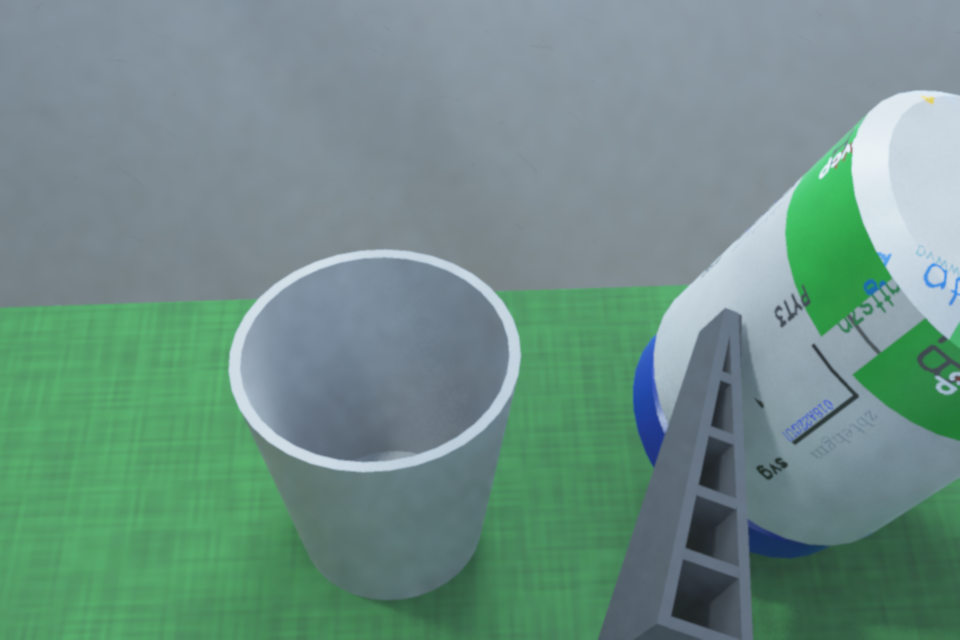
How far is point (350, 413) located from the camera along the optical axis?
497mm

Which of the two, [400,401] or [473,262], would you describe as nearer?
[400,401]

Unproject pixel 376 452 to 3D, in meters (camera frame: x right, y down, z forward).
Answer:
(-0.033, 0.043, 0.511)

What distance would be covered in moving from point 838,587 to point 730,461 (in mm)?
121

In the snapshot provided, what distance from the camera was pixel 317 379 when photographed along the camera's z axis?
1.579 feet

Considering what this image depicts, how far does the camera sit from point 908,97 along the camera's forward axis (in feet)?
1.325

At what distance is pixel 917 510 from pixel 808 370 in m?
0.124

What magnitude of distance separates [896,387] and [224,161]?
0.533 m

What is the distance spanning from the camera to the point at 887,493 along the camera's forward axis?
417 mm

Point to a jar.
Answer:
(838, 334)

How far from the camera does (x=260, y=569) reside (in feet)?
1.599

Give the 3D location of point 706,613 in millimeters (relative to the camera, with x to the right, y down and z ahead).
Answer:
(52, 67, 364)

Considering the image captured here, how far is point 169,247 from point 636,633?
600mm

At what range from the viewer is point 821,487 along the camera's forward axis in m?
0.418

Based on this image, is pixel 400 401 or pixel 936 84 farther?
pixel 936 84

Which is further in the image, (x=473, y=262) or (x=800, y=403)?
(x=473, y=262)

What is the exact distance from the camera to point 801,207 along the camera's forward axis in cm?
40.1

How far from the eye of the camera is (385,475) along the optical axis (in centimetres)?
41.3
